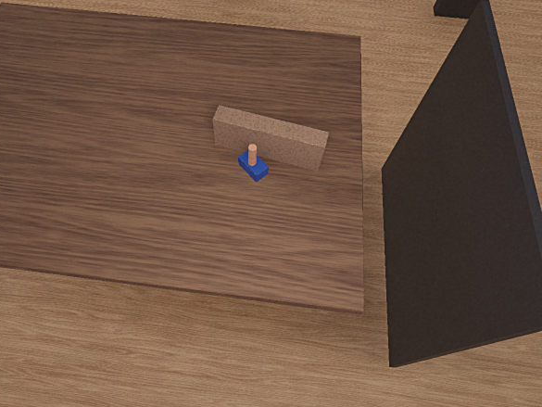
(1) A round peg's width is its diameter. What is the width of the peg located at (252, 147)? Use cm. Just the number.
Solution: 1.7
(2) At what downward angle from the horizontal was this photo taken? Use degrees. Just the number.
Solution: 63
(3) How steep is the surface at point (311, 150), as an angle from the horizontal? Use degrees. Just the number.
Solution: 90
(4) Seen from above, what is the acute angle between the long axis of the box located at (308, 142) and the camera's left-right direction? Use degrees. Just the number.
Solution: 15
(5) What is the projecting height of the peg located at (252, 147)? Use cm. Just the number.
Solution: 5.8
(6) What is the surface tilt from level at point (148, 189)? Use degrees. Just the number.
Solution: 0
